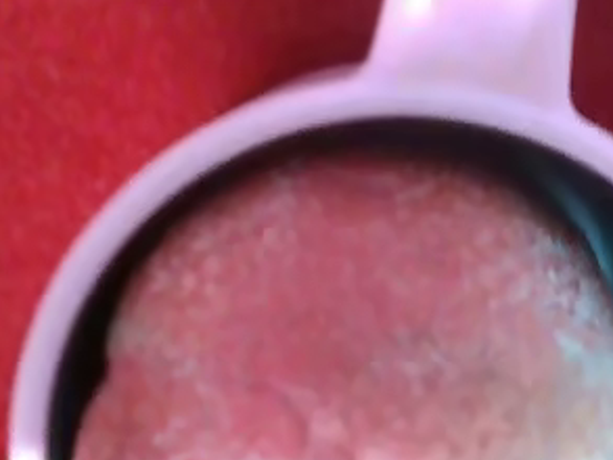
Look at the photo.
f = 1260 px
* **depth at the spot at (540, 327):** 143 mm
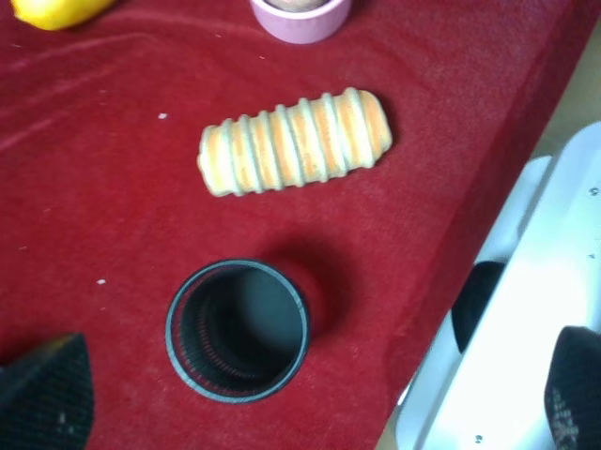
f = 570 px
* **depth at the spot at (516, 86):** 460 mm
